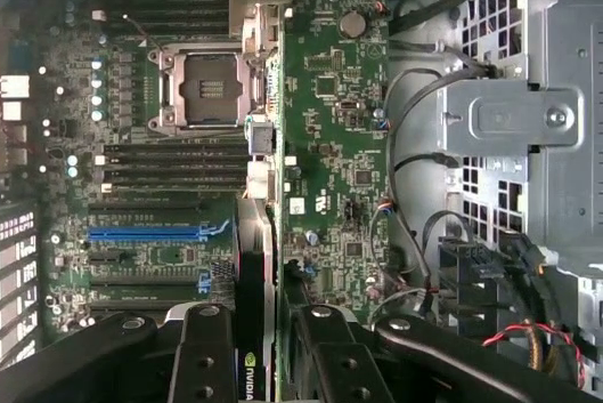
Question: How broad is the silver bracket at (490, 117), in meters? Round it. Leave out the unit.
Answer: 0.05

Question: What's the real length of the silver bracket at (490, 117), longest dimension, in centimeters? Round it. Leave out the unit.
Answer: 9

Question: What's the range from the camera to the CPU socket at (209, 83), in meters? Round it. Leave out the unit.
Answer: 0.36

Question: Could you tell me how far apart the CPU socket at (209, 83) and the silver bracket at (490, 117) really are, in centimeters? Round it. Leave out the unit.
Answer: 20

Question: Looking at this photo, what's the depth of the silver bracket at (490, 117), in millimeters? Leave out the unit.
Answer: 281

